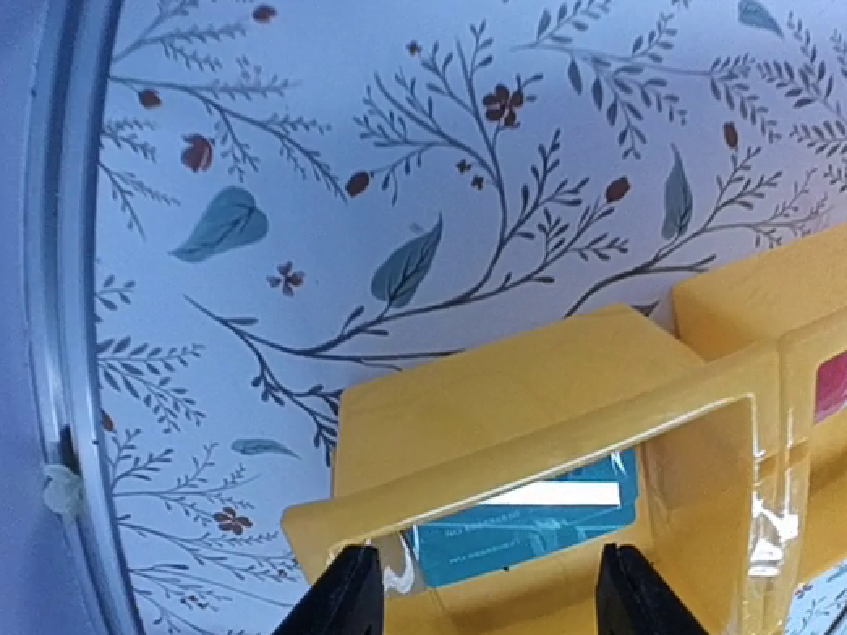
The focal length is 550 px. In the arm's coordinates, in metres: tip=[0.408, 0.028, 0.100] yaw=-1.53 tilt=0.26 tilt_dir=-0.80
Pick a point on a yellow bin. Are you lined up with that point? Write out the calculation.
Yellow bin: at (452, 433)
Spot straight below the gripper: (474, 511)
Gap right in the picture ≈ -0.001 m
Gap up in the picture ≈ 0.007 m
Picture right, in the arm's axes = (cos(yaw), sin(yaw)) = (cos(-1.53), sin(-1.53)) = (0.041, -0.999)
Picture up, in the arm's axes = (-sin(yaw), cos(yaw)) = (0.999, 0.041)
Move = gap right * picture right + gap up * picture up = -0.001 * (0.041, -0.999) + 0.007 * (0.999, 0.041) = (0.007, 0.001) m
New position = tip + move = (0.408, 0.028) + (0.007, 0.001) = (0.415, 0.029) m
Length of the move = sqrt(0.007^2 + 0.001^2) = 0.007 m
Lined up (within 0.02 m)? 0.007 < 0.02, so yes
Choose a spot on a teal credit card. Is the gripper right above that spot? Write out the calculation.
Teal credit card: at (485, 538)
Spot straight below the gripper: (474, 511)
Gap right in the picture ≈ 0.012 m
Gap up in the picture ≈ -0.062 m
Picture right, in the arm's axes = (cos(yaw), sin(yaw)) = (cos(-1.53), sin(-1.53)) = (0.041, -0.999)
Picture up, in the arm's axes = (-sin(yaw), cos(yaw)) = (0.999, 0.041)
Move = gap right * picture right + gap up * picture up = 0.012 * (0.041, -0.999) + (-0.062) * (0.999, 0.041) = (-0.061, -0.015) m
New position = tip + move = (0.408, 0.028) + (-0.061, -0.015) = (0.347, 0.013) m
Length of the move = sqrt((-0.061)^2 + (-0.015)^2) = 0.063 m
Lined up (within 0.02 m)? 0.063 >= 0.02, so no
